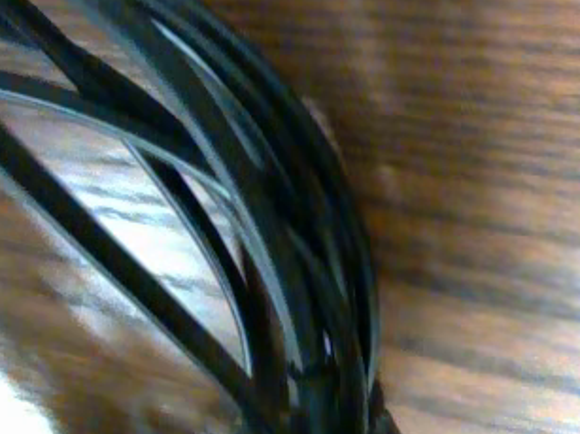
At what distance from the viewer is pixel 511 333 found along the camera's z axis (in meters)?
0.08

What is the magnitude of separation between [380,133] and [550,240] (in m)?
0.03

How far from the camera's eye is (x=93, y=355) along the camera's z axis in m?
0.11

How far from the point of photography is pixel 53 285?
0.356 ft

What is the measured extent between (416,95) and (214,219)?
3.5 cm

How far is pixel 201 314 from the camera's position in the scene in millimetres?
100

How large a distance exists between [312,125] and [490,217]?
26 millimetres

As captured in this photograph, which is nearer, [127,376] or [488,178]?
[488,178]

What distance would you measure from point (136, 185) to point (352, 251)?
1.38 inches

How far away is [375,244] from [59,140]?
0.05 m

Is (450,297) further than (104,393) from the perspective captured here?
No

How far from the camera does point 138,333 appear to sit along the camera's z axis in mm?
106

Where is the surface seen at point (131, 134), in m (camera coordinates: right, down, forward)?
(-0.021, -0.011, 0.085)

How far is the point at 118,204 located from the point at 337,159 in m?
0.04

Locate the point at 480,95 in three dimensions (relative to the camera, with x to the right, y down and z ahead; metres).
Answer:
(0.023, -0.015, 0.073)

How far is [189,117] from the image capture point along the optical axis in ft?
0.24

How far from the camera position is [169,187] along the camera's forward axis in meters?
0.09

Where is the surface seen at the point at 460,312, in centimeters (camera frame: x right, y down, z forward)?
(2.4, 1.3, 8.4)

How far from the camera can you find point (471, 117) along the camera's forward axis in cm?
7.4

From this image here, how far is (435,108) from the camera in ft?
0.25
